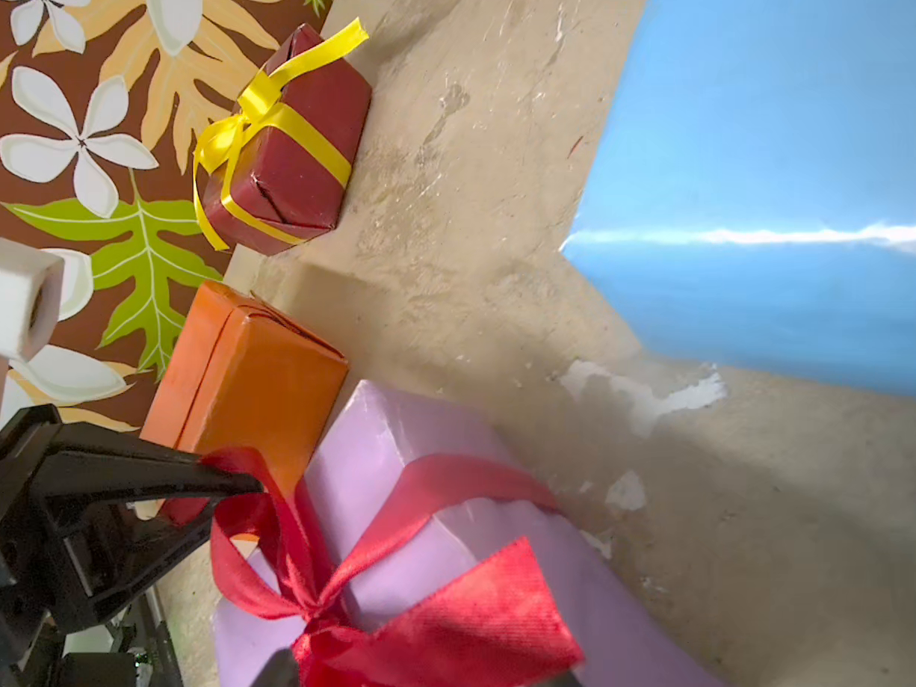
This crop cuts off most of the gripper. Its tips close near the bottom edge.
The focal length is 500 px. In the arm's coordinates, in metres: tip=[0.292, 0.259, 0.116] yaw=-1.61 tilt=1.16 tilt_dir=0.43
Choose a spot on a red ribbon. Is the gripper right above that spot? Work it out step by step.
Red ribbon: at (483, 638)
Where the gripper would land: (437, 676)
Error right in the picture ≈ 0.014 m
Error up in the picture ≈ 0.006 m
Picture right, in the arm's axes = (cos(yaw), sin(yaw)) = (cos(-1.61), sin(-1.61)) = (-0.039, -0.999)
Picture up, in the arm's axes = (-sin(yaw), cos(yaw)) = (0.999, -0.039)
Move = error right × picture right + error up × picture up = 0.014 × (-0.039, -0.999) + 0.006 × (0.999, -0.039) = (0.005, -0.014) m
Target = tip + move = (0.292, 0.259) + (0.005, -0.014) = (0.297, 0.245) m
Length of the move = √(0.005² + (-0.014)²) = 0.015 m
Lined up (within 0.02 m)? 0.015 < 0.02, so yes
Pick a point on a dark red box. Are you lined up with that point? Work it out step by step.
Dark red box: at (289, 192)
Where the gripper would land: (437, 676)
Error right in the picture ≈ -0.188 m
Error up in the picture ≈ 0.312 m
Picture right, in the arm's axes = (cos(yaw), sin(yaw)) = (cos(-1.61), sin(-1.61)) = (-0.039, -0.999)
Picture up, in the arm's axes = (-sin(yaw), cos(yaw)) = (0.999, -0.039)
Move = error right × picture right + error up × picture up = -0.188 × (-0.039, -0.999) + 0.312 × (0.999, -0.039) = (0.319, 0.176) m
Target = tip + move = (0.292, 0.259) + (0.319, 0.176) = (0.611, 0.435) m
Length of the move = √(0.319² + 0.176²) = 0.364 m
Lined up (within 0.02 m)? 0.364 ≥ 0.02, so no
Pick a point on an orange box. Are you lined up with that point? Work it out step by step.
Orange box: at (249, 388)
Where the gripper would land: (437, 676)
Error right in the picture ≈ -0.187 m
Error up in the picture ≈ 0.146 m
Picture right, in the arm's axes = (cos(yaw), sin(yaw)) = (cos(-1.61), sin(-1.61)) = (-0.039, -0.999)
Picture up, in the arm's axes = (-sin(yaw), cos(yaw)) = (0.999, -0.039)
Move = error right × picture right + error up × picture up = -0.187 × (-0.039, -0.999) + 0.146 × (0.999, -0.039) = (0.153, 0.181) m
Target = tip + move = (0.292, 0.259) + (0.153, 0.181) = (0.445, 0.440) m
Length of the move = √(0.153² + 0.181²) = 0.237 m
Lined up (within 0.02 m)? 0.237 ≥ 0.02, so no
